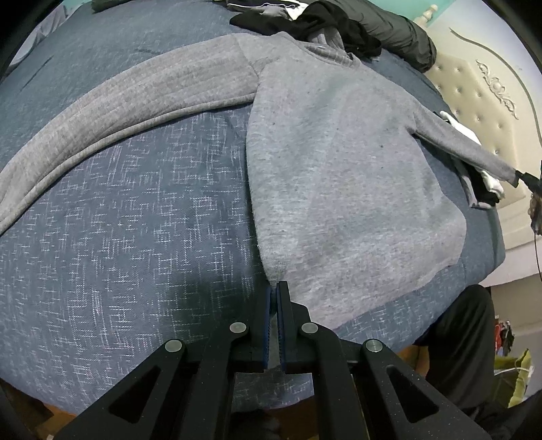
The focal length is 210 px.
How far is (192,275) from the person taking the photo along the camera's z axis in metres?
0.163

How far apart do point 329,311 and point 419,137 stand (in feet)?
1.542

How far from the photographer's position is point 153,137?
0.615 ft

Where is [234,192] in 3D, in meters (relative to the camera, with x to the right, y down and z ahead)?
(-0.034, -0.038, 0.202)

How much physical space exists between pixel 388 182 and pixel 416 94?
576mm

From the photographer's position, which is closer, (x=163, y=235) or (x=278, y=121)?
(x=163, y=235)

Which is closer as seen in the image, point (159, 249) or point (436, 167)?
point (159, 249)

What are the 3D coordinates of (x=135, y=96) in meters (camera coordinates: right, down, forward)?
(-0.154, -0.155, 0.166)

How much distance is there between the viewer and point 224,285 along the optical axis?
0.554 feet

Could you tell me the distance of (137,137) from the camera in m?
0.180

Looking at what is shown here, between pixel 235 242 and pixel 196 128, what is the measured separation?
0.140m

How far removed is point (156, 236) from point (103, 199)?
6.9 cm

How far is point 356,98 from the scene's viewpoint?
0.315 meters

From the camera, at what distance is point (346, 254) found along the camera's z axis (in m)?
0.198

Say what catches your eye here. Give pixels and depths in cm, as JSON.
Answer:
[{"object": "grey sweater", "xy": [338, 169], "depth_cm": 24.7}, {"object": "blue bedspread", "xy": [135, 237], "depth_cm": 15.5}]

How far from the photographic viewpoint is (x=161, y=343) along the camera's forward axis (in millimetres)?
136

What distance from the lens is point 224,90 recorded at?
0.218 metres

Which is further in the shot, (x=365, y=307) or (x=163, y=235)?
(x=365, y=307)
